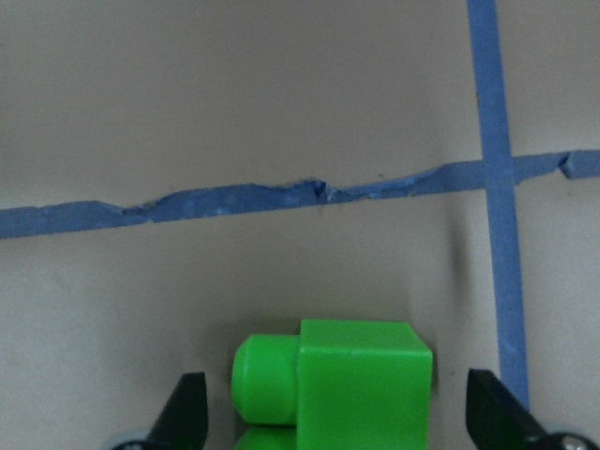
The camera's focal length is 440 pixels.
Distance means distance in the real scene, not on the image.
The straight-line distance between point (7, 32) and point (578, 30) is 20 cm.
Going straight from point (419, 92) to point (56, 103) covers 13 cm.
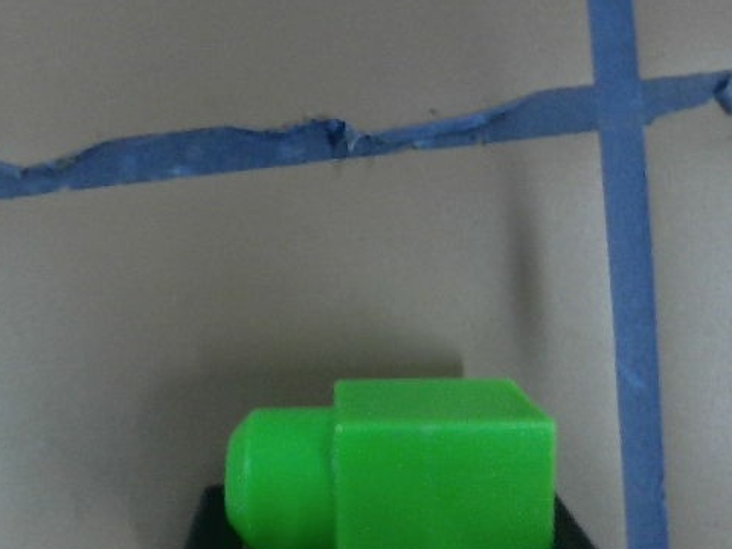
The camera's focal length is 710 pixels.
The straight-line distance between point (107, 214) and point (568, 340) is 11 cm.
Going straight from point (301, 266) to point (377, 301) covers 2 cm.
